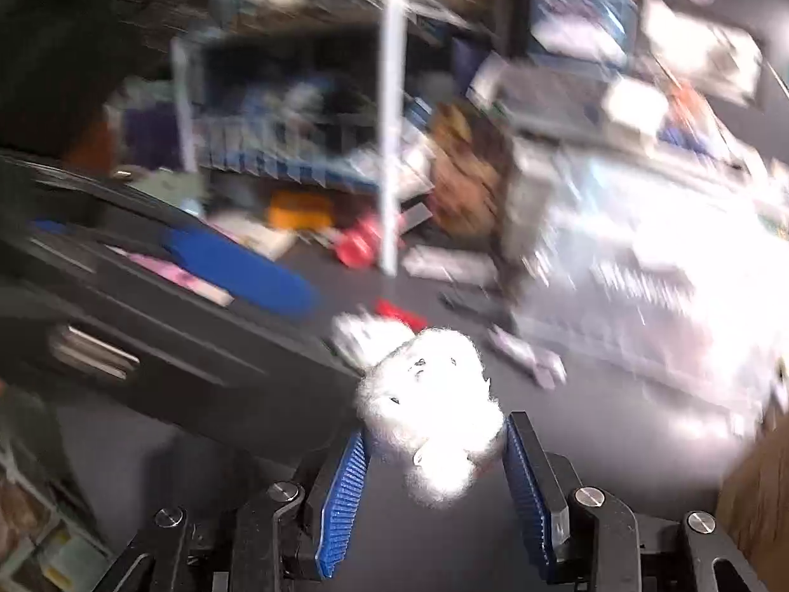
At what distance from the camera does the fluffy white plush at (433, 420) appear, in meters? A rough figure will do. approximately 0.11m
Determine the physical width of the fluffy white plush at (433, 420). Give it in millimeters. approximately 40mm
